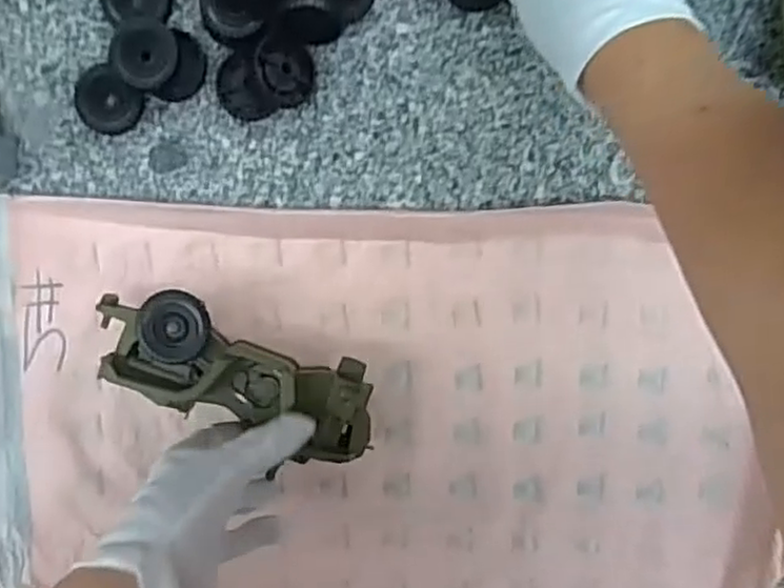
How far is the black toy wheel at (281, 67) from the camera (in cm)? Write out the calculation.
Endpoints: (283, 36), (283, 110)
Actual size ≈ 4.8 cm
Size in pixels = 110 − 36 = 74 px
Focal length ≈ 740 px
Distance from the camera = focal length × actual size ÷ size in pixels = 740 × 4.8 ÷ 74 = 48.0 cm
